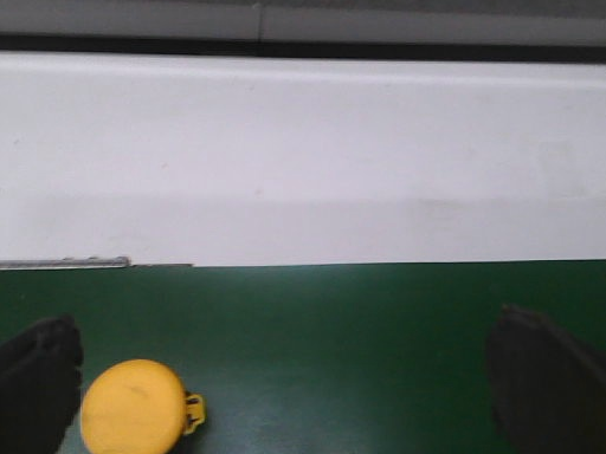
What's the distance to pixel [533, 404] from the camera position?
9.1cm
From where the camera stands, is pixel [57, 162] or pixel [536, 103] closer?
Pixel [57, 162]
What's the range from the camera to pixel [393, 88]?
45.5cm
